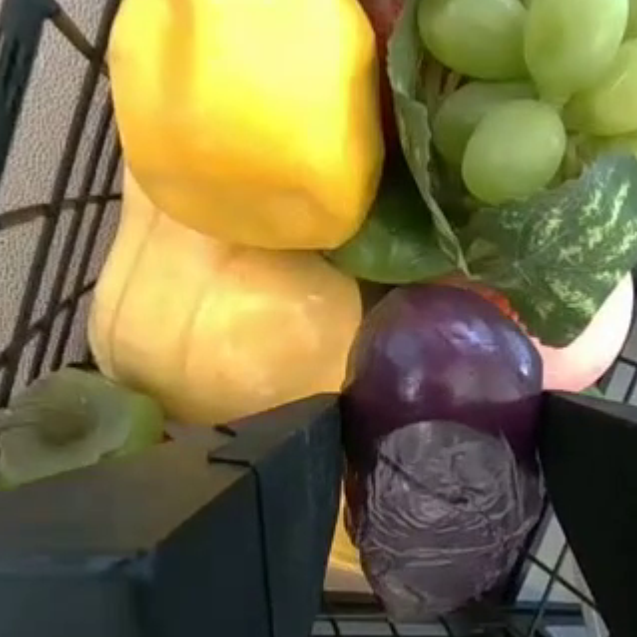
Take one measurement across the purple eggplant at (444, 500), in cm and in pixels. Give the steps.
Real size ≈ 5.3 cm
Edge pixels: (438, 287), (448, 620)
Apparent size = √((448 - 438)² + (620 - 287)²) = 333 px
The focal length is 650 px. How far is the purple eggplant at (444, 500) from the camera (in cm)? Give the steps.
Depth = focal length · real size / apparent size = 650 · 5.3 / 333 = 10.3 cm
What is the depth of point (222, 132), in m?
0.104
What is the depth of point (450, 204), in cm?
13.3
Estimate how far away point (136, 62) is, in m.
0.101
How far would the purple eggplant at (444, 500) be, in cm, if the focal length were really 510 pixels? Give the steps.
Depth = focal length · real size / apparent size = 510 · 5.3 / 333 = 8.1 cm
